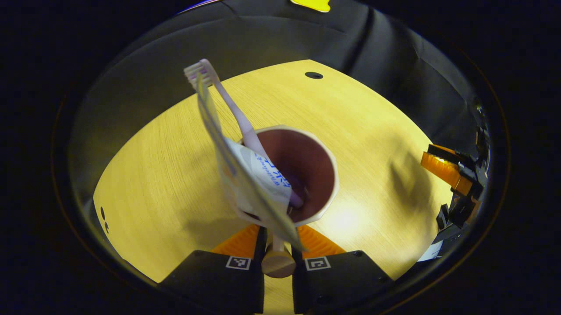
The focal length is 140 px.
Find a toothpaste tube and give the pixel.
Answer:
(254, 175)

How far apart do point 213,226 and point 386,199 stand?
0.270 metres

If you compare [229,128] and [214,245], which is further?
[229,128]

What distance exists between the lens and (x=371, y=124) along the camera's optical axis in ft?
0.793

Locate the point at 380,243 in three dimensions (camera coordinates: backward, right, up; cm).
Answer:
(-13.9, 16.2, -15.3)

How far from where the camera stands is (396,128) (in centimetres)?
24.1

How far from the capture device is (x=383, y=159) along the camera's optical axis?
20.6cm

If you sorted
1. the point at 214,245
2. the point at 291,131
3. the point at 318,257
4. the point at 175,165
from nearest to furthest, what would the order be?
the point at 318,257, the point at 291,131, the point at 214,245, the point at 175,165

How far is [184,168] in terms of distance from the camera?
0.646 feet

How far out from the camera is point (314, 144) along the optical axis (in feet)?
0.319

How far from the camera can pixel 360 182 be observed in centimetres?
18.7

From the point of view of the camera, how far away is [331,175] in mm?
91

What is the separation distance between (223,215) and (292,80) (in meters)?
0.349

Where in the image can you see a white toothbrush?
(243, 124)

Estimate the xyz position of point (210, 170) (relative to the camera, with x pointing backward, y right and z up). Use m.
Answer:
(-0.197, -0.106, -0.020)

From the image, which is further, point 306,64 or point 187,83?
point 306,64

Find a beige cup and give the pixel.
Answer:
(307, 170)

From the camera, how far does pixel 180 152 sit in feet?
0.678

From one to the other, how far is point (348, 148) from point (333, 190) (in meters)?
0.157

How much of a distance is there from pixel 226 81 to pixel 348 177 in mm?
371
